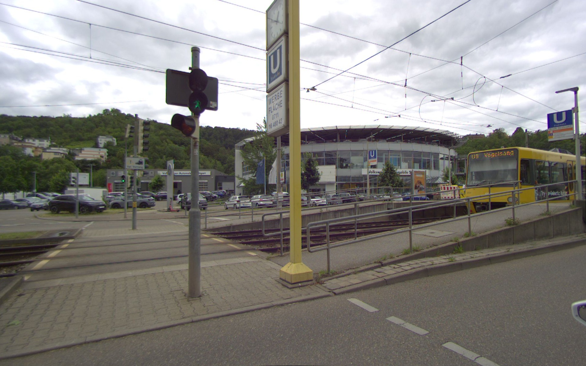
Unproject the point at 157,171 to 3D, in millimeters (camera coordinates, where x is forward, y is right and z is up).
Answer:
(74831, -34201, 3346)

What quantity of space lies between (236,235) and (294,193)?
20.4ft

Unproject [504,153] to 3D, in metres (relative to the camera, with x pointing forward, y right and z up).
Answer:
(14.03, 9.75, 1.42)

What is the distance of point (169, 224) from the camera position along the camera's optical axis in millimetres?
13569

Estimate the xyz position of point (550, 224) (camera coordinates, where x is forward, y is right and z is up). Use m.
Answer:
(9.26, 7.85, -1.15)

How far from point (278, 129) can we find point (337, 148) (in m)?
51.6

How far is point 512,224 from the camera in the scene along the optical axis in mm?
8100

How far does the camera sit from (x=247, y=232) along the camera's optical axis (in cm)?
1229

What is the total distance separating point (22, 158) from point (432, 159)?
286 feet

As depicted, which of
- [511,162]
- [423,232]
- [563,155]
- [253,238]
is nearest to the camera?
[423,232]

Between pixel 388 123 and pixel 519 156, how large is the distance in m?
39.7

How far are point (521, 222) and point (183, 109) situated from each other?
9.12 meters

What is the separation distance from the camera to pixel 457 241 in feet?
22.4

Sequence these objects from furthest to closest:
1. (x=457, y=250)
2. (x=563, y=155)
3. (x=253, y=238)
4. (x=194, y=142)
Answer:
(x=563, y=155) → (x=253, y=238) → (x=457, y=250) → (x=194, y=142)

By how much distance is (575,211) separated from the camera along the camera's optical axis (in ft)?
33.8

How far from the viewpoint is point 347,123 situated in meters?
52.3

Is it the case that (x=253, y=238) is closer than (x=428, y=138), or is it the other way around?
(x=253, y=238)

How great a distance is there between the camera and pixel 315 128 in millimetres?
56549

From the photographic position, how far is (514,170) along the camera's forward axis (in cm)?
1348

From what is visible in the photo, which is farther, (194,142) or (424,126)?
(424,126)

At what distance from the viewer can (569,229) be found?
394 inches

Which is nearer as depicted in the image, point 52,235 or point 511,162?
point 52,235

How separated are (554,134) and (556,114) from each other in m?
0.72
